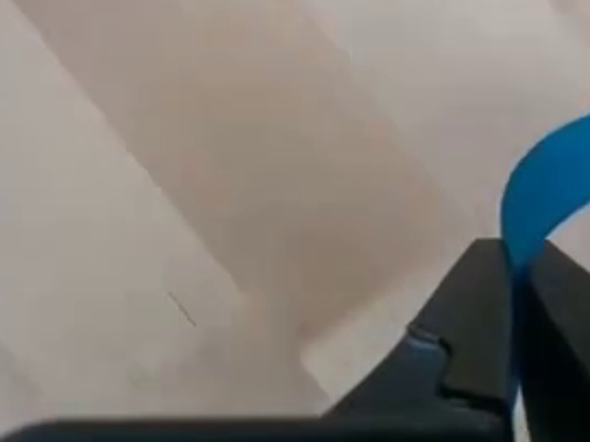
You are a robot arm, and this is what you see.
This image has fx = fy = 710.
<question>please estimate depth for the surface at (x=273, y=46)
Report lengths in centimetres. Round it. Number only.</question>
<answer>15</answer>
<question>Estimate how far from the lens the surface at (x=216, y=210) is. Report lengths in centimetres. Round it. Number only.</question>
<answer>16</answer>
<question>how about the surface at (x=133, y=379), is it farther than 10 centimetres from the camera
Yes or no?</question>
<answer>Yes</answer>
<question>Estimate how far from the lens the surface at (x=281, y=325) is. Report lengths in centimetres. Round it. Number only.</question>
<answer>17</answer>
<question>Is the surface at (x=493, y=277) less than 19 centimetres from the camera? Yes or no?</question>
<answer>Yes</answer>
